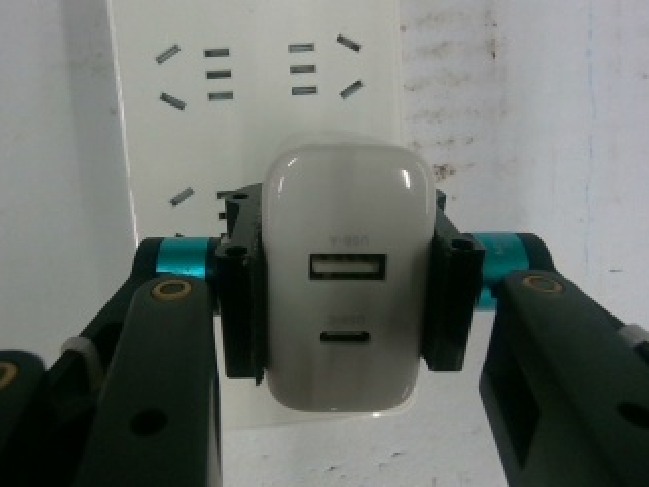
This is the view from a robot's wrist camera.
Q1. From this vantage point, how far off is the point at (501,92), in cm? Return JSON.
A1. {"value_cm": 17.1}

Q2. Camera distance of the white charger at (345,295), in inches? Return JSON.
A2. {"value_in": 3.7}

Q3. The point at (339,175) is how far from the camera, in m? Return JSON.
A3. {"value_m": 0.087}

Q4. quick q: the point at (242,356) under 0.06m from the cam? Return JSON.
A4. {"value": false}

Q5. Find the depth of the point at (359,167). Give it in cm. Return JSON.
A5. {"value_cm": 8.7}

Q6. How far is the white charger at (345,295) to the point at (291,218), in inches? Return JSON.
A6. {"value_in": 0.8}

